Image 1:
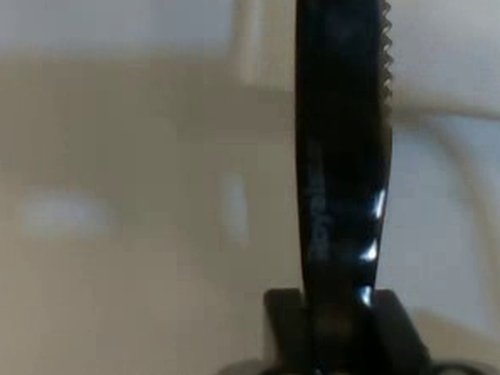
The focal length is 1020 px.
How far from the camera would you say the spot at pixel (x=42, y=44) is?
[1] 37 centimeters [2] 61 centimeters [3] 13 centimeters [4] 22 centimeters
4
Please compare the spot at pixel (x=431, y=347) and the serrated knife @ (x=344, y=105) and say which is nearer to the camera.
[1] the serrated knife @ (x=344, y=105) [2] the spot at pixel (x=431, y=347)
1
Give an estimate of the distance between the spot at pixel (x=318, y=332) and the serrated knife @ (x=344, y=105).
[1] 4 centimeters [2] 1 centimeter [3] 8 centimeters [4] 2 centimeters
1
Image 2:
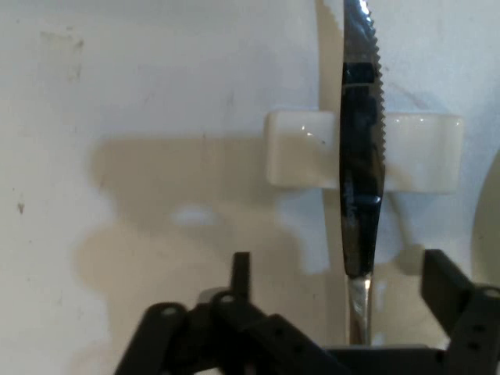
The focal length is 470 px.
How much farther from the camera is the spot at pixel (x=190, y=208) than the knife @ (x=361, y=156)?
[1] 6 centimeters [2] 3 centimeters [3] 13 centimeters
2
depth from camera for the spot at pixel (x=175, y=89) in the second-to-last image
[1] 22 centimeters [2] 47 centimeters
1
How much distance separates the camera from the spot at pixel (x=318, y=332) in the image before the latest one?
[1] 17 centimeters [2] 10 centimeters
1
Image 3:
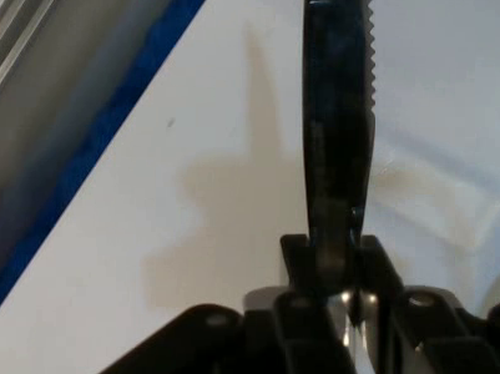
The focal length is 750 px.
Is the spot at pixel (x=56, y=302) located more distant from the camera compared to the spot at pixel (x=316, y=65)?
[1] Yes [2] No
1
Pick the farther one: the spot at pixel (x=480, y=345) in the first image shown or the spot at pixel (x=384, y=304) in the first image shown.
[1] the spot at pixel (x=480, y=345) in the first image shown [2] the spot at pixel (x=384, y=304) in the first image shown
1
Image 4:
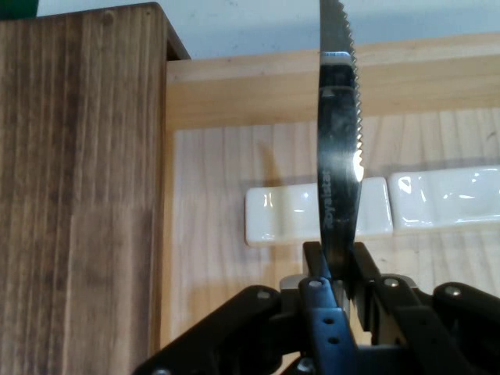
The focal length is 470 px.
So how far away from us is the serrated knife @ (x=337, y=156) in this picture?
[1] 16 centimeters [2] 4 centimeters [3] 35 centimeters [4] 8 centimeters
1
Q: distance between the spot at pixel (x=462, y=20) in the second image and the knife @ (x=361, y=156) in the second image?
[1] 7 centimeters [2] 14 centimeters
1
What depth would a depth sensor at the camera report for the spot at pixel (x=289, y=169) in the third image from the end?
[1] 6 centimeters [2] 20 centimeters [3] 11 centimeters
2
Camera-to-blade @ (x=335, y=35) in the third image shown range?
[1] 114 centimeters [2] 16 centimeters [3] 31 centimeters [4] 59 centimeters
2
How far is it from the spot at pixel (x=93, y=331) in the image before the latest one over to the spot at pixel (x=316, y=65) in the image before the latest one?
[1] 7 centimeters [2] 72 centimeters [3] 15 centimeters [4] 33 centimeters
4
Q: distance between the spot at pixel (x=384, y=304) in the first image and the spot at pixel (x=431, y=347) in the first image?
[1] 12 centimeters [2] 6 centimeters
2
